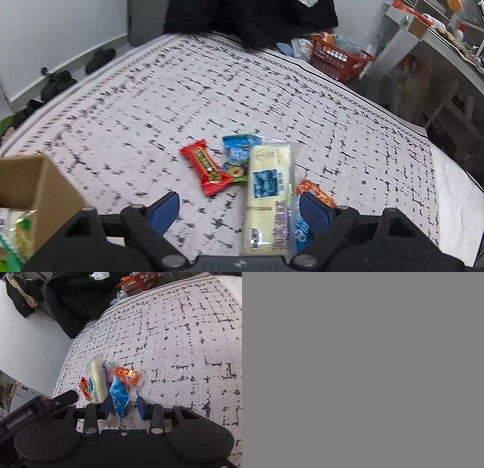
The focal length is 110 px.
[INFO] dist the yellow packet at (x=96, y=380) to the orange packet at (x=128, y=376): 5.6 cm
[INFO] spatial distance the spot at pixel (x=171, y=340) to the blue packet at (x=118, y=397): 12.5 cm
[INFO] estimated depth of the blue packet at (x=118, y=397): 15.9 cm
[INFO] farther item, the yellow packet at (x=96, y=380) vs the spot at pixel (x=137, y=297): the spot at pixel (x=137, y=297)
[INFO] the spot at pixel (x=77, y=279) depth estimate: 35.1 cm
